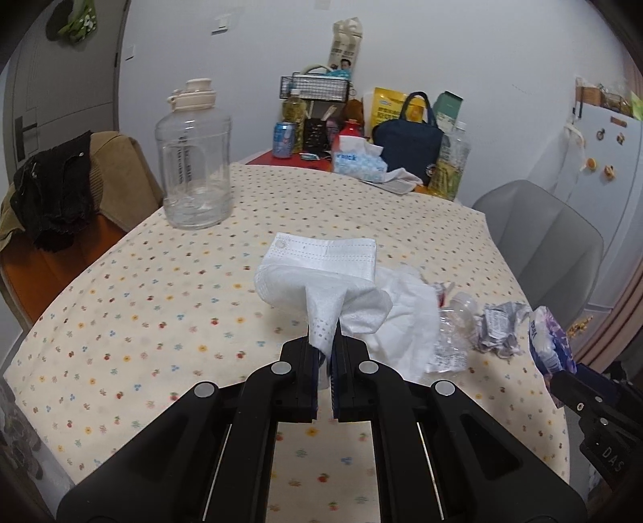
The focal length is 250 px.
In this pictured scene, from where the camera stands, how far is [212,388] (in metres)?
0.06

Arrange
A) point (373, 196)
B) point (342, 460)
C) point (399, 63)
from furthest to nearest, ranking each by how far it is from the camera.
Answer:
point (399, 63) → point (373, 196) → point (342, 460)

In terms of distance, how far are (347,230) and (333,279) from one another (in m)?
0.28

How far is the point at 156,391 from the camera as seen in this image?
150 mm

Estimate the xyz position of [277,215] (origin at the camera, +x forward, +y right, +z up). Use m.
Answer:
(0.413, -0.074, 0.072)

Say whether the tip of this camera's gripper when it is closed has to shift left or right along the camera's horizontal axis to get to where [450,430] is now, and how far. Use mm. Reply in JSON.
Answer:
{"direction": "right", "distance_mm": 34}

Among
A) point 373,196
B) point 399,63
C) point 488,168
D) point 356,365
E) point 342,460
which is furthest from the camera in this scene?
point 488,168

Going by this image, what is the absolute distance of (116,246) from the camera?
278 mm

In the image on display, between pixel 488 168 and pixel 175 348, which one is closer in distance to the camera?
pixel 175 348

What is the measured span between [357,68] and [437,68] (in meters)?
0.34

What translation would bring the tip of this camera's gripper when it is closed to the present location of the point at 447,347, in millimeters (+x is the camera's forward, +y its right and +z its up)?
(74, 122, -52)

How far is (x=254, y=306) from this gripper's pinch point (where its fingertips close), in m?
0.14

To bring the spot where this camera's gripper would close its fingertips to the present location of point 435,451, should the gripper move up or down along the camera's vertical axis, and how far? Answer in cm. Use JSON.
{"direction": "down", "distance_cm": 2.1}

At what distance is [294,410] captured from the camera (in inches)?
2.51

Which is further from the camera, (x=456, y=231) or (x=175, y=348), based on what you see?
(x=456, y=231)

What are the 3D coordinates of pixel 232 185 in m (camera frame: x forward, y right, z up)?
(0.500, -0.192, 0.157)

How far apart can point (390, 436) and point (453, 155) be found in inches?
27.19

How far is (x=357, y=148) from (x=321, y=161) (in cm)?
18.0

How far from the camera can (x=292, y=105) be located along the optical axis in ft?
2.32

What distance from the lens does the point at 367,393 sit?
0.226 ft

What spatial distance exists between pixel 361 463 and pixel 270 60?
48.14 inches

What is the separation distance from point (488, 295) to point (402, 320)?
22.9cm

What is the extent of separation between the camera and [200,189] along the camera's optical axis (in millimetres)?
328

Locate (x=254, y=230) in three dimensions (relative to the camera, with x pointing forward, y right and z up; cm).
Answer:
(36.4, -10.0, 4.0)

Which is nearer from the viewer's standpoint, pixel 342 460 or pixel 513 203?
pixel 342 460

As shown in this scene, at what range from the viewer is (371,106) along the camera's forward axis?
0.76 m

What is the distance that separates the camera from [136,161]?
42.8 cm
